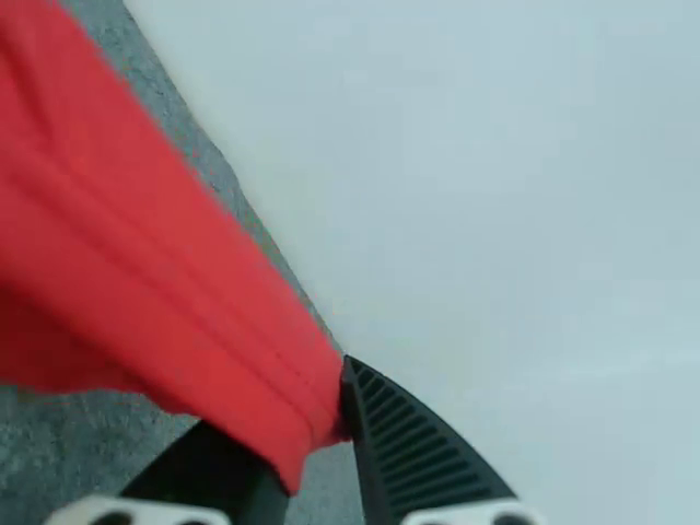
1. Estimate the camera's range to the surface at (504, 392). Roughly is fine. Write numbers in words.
sixty-four centimetres
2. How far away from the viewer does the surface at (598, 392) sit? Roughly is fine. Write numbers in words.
sixty-one centimetres
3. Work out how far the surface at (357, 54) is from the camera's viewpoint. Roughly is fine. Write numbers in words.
forty-one centimetres
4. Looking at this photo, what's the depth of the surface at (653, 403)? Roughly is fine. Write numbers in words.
sixty-one centimetres
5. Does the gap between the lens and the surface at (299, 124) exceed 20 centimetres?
yes
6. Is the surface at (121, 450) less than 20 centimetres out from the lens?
no
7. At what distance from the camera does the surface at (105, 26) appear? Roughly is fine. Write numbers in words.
thirty-six centimetres
